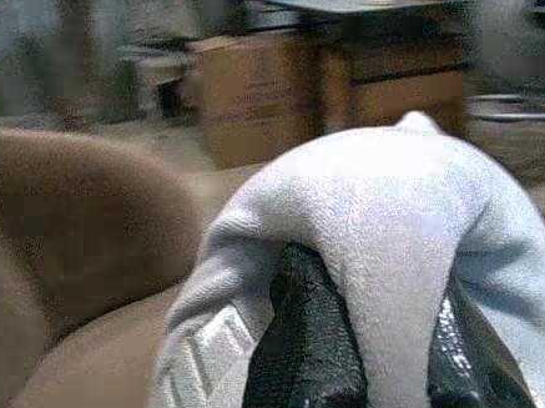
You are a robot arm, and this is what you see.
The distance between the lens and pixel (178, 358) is 12.0cm.
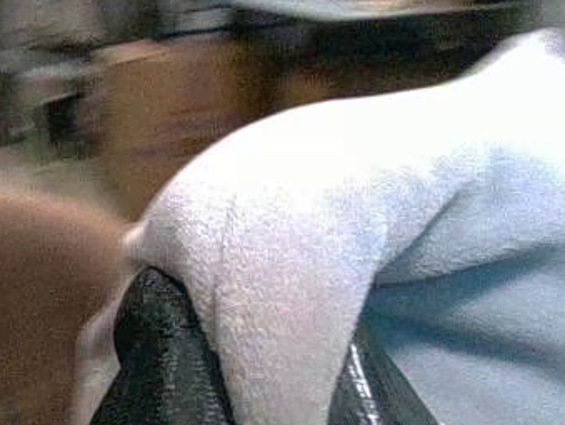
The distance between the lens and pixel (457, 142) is 10.2cm.
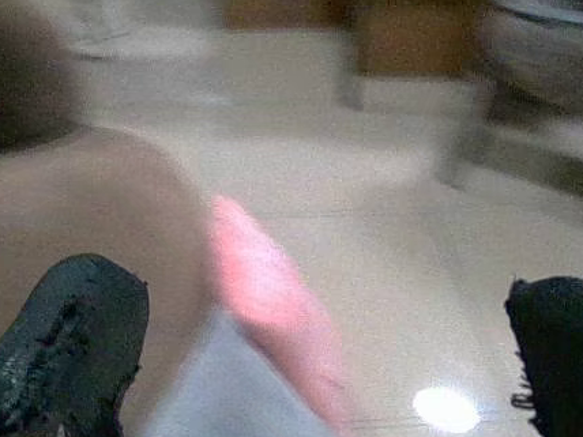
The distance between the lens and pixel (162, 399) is 58.0cm.
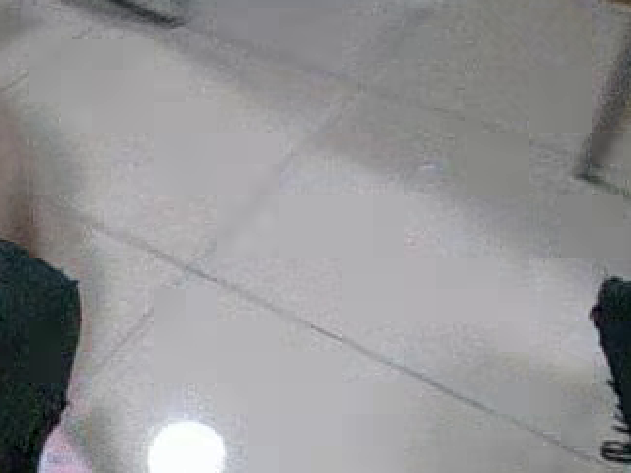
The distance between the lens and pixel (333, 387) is 96.9cm.
